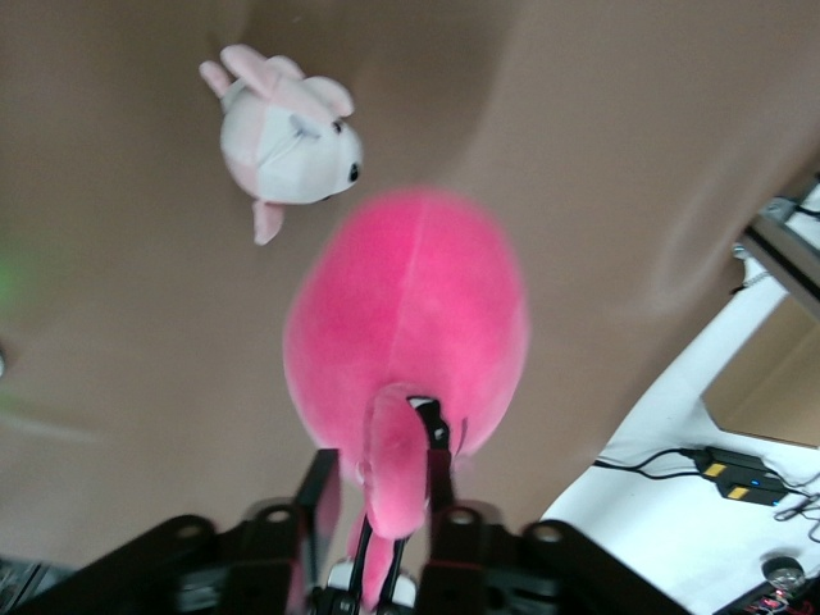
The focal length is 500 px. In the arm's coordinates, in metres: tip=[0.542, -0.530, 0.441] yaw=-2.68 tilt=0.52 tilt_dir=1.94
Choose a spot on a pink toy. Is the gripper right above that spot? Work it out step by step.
Pink toy: at (408, 313)
Spot straight below the gripper: (385, 474)
Error right in the picture ≈ 0.006 m
Error up in the picture ≈ 0.033 m
Picture right, in the arm's axes = (cos(yaw), sin(yaw)) = (cos(-2.68), sin(-2.68)) = (-0.895, -0.445)
Picture up, in the arm's axes = (-sin(yaw), cos(yaw)) = (0.445, -0.895)
Move = error right × picture right + error up × picture up = 0.006 × (-0.895, -0.445) + 0.033 × (0.445, -0.895) = (0.009, -0.032) m
Goal = tip + move = (0.542, -0.530) + (0.009, -0.032) = (0.551, -0.562) m
Distance to move = √(0.009² + (-0.032)²) = 0.033 m
Lined up (within 0.02 m)? 0.033 ≥ 0.02, so no
